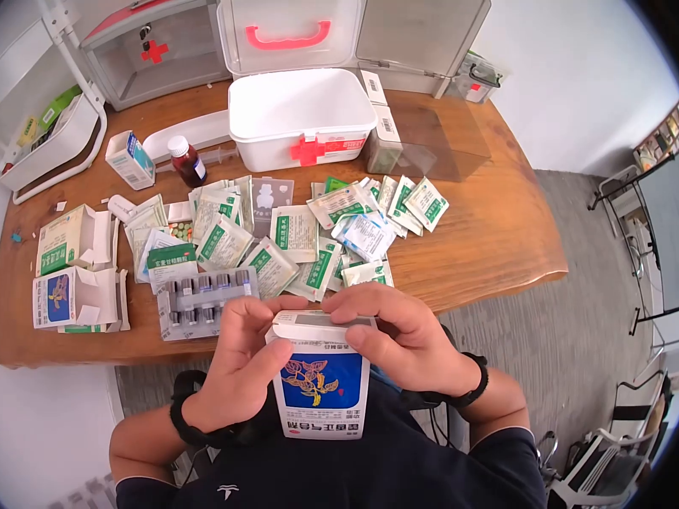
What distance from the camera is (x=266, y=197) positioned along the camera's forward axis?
37.7 cm

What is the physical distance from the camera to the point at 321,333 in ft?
0.654

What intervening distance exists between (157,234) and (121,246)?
0.092 m

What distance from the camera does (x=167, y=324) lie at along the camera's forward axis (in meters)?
0.294

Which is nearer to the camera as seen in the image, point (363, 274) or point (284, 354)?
point (284, 354)

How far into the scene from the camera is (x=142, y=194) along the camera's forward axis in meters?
0.360

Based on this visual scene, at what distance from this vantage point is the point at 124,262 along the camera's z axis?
319 mm

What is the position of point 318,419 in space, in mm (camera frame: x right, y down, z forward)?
(-17, 167, 225)

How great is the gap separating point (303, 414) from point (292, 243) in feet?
0.727

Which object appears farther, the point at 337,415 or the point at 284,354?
the point at 337,415

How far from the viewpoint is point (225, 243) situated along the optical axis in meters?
0.337

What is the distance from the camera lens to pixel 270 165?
36.4 centimetres

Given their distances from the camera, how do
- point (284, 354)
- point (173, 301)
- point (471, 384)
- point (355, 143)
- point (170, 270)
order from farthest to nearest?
point (355, 143) → point (170, 270) → point (173, 301) → point (471, 384) → point (284, 354)

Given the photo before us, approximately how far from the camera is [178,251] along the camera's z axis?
333 mm

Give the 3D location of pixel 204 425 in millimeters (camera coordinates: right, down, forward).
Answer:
(-121, 161, 179)

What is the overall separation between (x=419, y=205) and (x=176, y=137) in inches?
15.39

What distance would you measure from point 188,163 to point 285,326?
29.3cm

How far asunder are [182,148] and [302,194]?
0.199 metres

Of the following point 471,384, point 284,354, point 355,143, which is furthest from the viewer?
point 355,143

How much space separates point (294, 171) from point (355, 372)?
33.0 cm

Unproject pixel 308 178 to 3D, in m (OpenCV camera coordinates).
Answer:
(-0.049, -0.126, 0.417)

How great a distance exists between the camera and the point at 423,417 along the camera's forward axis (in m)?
0.960
